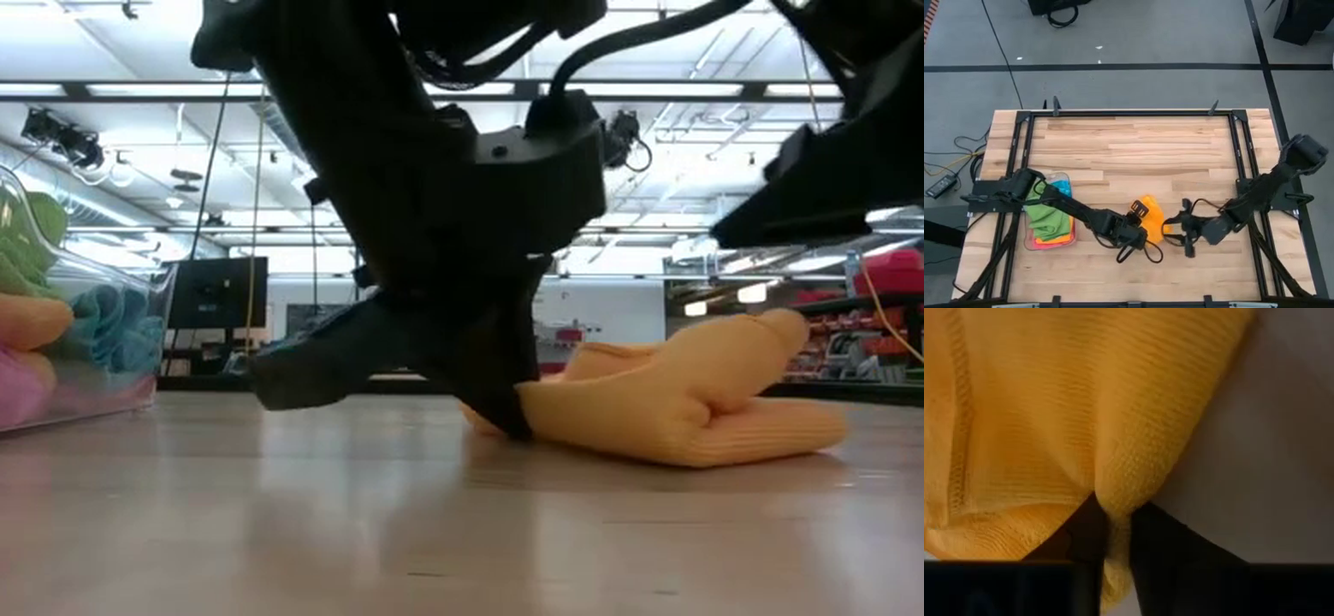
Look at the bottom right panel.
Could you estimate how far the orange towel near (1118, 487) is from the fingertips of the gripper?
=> Around 1.7 cm to the orange towel near (1118, 487).
